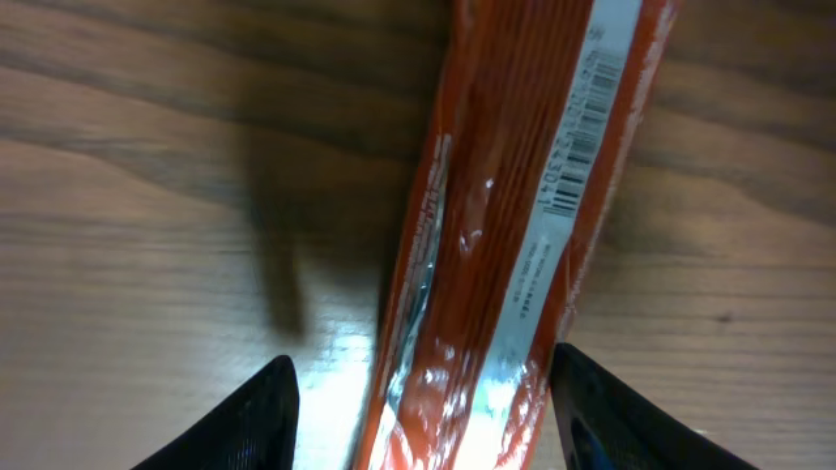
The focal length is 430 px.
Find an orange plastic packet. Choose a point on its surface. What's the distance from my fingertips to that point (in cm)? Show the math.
Where the fingertips would meet: pixel (413, 388), depth ≈ 9.5 cm
Orange plastic packet: pixel (550, 67), depth ≈ 8.0 cm
Ahead = object depth - fingertip depth = 8.0 - 9.5 = -1.5 cm
Right of the fingertips ≈ 2.6 cm
Down from the fingertips ≈ -6.7 cm
Total distance = sqrt(ahead^2 + right^2 + down^2) = sqrt((-1.5)^2 + 2.6^2 + (-6.7)^2) = 7.3 cm
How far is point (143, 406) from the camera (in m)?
0.108
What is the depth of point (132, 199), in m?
0.096
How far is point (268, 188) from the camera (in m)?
0.097
